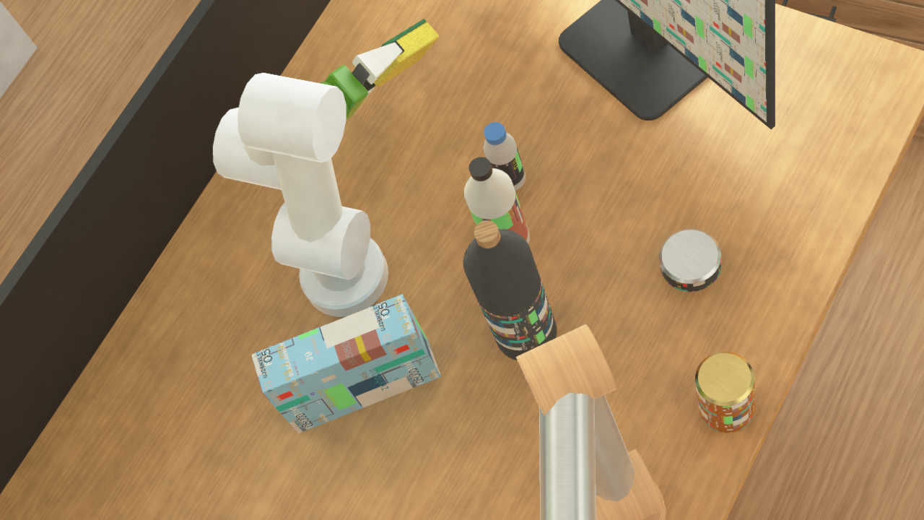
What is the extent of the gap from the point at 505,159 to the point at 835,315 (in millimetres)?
1015

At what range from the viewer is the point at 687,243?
6.437ft

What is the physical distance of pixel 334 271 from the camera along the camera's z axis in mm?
1933

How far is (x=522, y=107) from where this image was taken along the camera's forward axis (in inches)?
84.87

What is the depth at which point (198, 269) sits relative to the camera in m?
2.14

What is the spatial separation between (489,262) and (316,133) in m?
0.27

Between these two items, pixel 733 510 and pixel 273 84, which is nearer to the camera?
pixel 273 84

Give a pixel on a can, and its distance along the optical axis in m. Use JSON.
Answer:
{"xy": [690, 260], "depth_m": 1.950}

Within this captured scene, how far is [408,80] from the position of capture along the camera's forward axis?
2219 millimetres

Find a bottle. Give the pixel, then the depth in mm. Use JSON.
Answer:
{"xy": [494, 198], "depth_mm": 1905}

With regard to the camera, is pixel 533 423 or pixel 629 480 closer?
pixel 629 480

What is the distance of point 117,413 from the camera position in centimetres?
206.0

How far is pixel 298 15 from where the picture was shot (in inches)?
88.68

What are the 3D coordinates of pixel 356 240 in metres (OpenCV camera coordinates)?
(-0.145, -0.027, 1.952)

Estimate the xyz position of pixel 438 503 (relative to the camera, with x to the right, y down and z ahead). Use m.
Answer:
(-0.032, 0.328, 1.904)

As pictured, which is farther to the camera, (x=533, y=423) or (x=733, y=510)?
(x=733, y=510)

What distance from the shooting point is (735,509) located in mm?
2615

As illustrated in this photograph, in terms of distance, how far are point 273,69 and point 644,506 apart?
3.122 feet

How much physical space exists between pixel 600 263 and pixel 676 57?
0.35m
